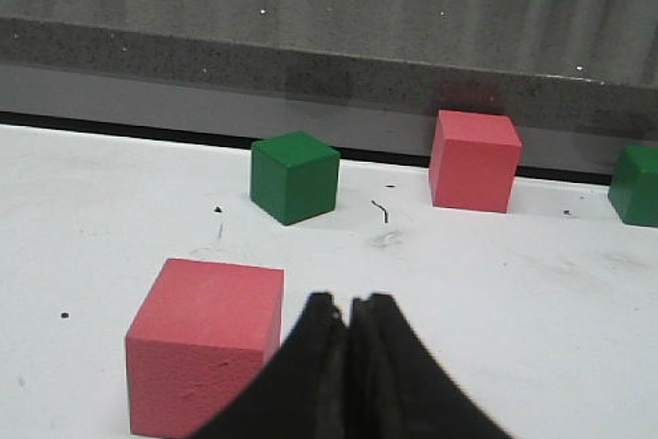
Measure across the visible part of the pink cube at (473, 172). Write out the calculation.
Actual size ≈ 8.0 cm
Edges: (469, 208), (480, 113)
Apparent size = √((480 − 469)² + (208 − 113)²) = 96 px
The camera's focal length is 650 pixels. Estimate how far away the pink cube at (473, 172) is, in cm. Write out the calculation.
Distance = focal length × actual size ÷ apparent size = 650 × 8.0 ÷ 96 = 54.2 cm
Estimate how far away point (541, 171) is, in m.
0.585
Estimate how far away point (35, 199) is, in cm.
47.5
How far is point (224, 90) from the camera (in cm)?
56.3
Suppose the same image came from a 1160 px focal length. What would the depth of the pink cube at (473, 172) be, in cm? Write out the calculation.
Distance = focal length × actual size ÷ apparent size = 1160 × 8.0 ÷ 96 = 96.7 cm
